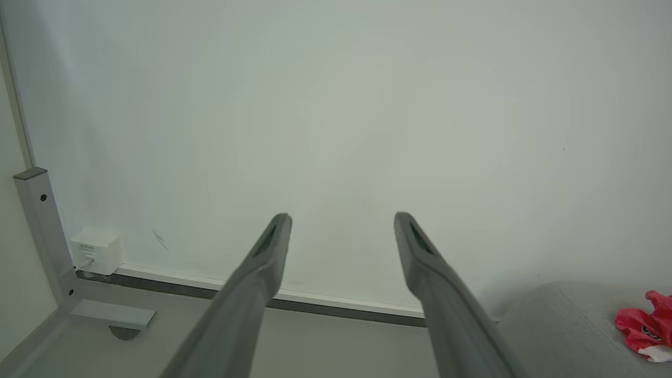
What distance is the point at column 433, row 87 from the camera at (cm)? Just the number.
50.1

The point at column 455, row 91 — depth (cm)? Just the number.
50.5

Which is the more faraway one, the point at column 217, row 186 or the point at column 368, row 270?
point at column 368, row 270

Find the depth of the point at column 155, row 282. Report lengths in cm. Just the number.
67.5

camera to the point at column 482, row 210 distance pls
Report lengths in cm. Just the number.
62.5

What's the 3D distance the point at column 155, row 282 to the point at column 455, row 91 (cm)? Just the number.
87.1

Where along the depth axis is the point at column 322, row 349, counting from the camera (cm)? Just the number.
66.3

Please determine how far apart the point at column 433, row 87 and the point at column 322, row 349 are. Report lengths in cm. Just the number.
67.8

